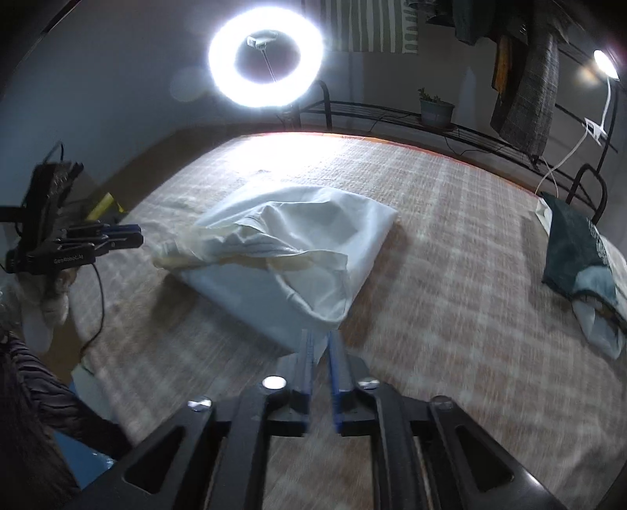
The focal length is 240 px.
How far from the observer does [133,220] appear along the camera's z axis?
394mm

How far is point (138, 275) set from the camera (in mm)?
281

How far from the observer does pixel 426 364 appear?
0.543 ft

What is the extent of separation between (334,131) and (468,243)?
132.8 centimetres

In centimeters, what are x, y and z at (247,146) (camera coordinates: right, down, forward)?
(-16.5, -30.6, 52.3)

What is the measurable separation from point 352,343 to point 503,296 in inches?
6.60

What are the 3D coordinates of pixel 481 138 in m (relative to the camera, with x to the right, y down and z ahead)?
(0.744, -0.592, 0.765)

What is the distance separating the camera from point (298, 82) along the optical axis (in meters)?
0.482

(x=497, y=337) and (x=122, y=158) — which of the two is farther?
(x=122, y=158)

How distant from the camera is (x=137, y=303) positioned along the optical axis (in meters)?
0.249

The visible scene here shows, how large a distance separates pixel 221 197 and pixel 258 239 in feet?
0.698

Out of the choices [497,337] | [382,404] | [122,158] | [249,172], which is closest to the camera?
[382,404]

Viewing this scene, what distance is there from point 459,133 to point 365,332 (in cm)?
106.3

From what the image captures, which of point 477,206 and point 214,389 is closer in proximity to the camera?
point 214,389

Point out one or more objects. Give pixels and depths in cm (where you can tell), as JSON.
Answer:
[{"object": "plaid cover", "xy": [450, 255], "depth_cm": 23.4}, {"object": "black metal rack", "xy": [391, 113], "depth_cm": 95.1}, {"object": "potted plant", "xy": [437, 107], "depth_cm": 71.2}, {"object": "ring light", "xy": [221, 62]}]

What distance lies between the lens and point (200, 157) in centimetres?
54.6

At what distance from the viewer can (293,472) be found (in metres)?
0.128

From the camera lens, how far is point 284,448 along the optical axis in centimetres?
14.3
